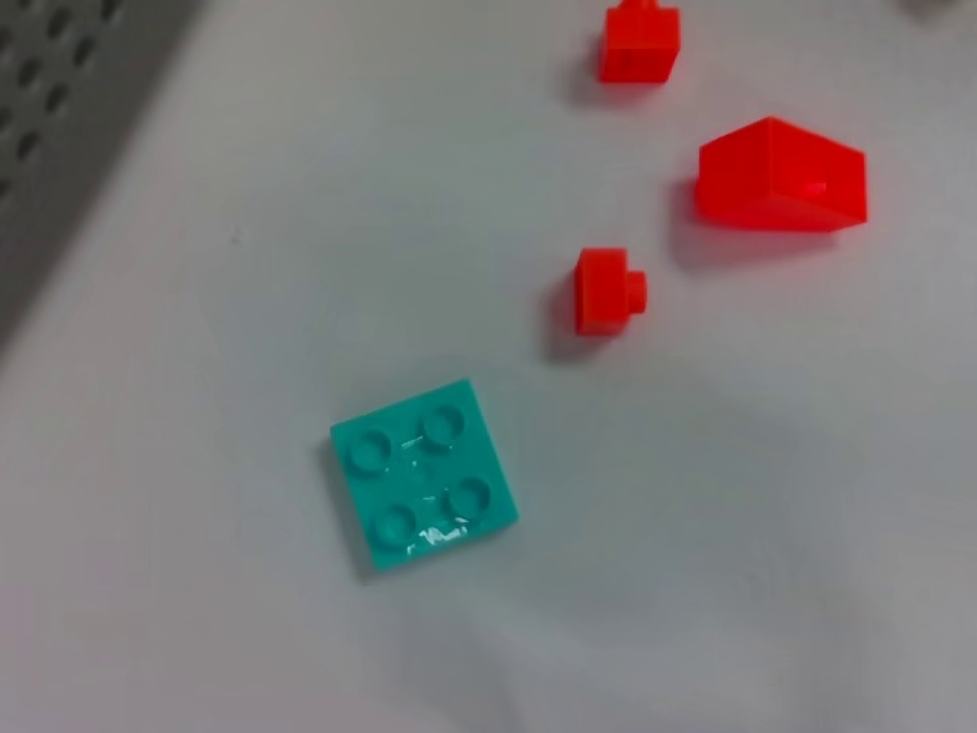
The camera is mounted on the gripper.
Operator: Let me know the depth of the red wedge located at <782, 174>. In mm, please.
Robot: The camera is 185 millimeters from the red wedge located at <782, 174>.
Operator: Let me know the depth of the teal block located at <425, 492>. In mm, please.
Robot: The camera is 192 millimeters from the teal block located at <425, 492>.
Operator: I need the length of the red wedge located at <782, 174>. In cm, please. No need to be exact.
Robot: Somewhere around 3 centimeters.
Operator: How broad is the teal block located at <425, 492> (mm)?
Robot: About 32 millimeters.
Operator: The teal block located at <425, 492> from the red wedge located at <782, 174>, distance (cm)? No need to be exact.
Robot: 10 centimeters
